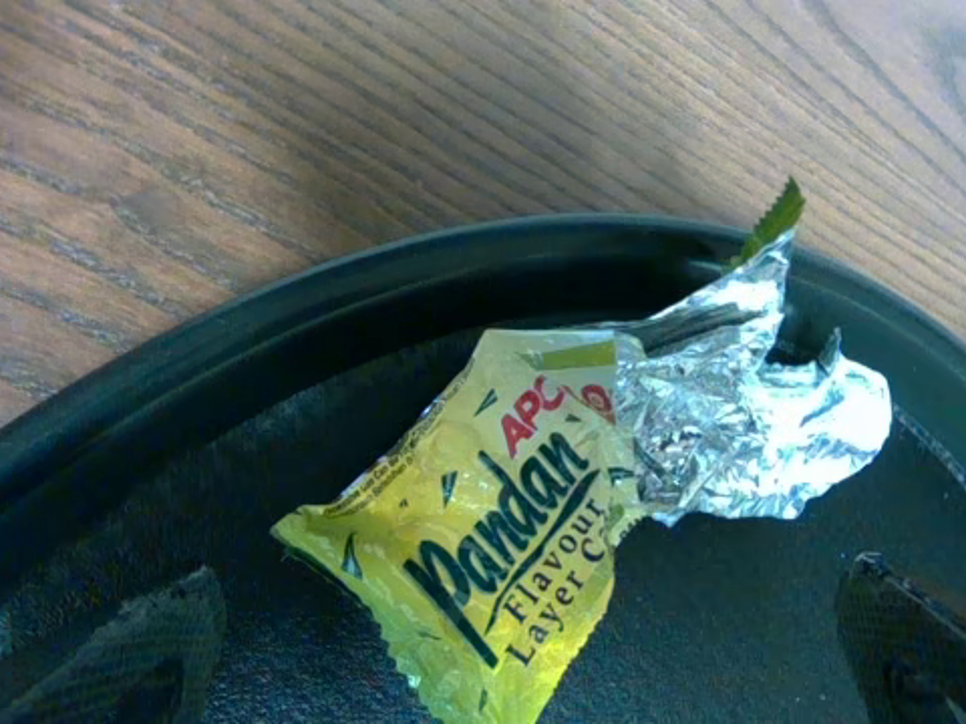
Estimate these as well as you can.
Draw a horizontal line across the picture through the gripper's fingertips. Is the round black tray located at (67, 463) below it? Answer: no
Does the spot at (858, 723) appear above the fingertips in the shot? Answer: no
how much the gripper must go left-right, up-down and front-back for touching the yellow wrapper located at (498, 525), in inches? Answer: 0.2 inches to the left, 0.2 inches up, 0.3 inches forward
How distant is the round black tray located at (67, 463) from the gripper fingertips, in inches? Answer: 2.6 inches
